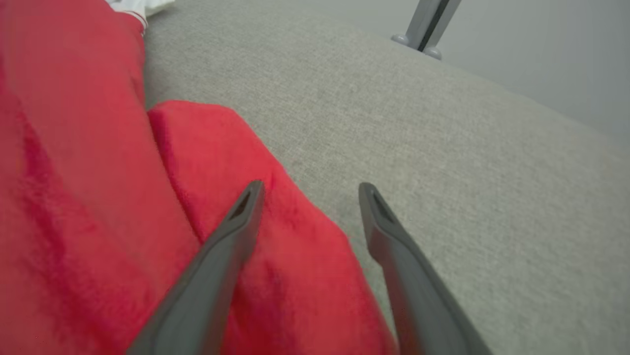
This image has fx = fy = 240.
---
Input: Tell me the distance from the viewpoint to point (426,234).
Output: ~115 mm.
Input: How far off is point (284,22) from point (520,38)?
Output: ~409 mm.
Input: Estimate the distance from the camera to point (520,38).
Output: ~377 mm.
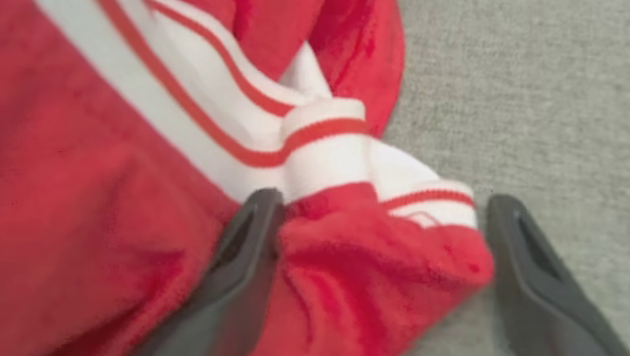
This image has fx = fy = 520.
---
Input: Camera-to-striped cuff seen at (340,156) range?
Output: ~99 mm.
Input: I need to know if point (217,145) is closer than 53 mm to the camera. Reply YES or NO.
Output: NO.
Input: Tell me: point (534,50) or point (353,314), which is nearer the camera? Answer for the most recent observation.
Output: Point (353,314).
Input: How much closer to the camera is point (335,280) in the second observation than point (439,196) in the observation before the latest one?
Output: 38 mm.
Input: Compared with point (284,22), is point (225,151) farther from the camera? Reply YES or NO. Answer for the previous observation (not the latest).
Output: NO.
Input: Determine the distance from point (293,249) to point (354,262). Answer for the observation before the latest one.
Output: ~26 mm.
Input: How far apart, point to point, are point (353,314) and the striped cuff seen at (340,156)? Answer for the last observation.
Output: ~29 mm.
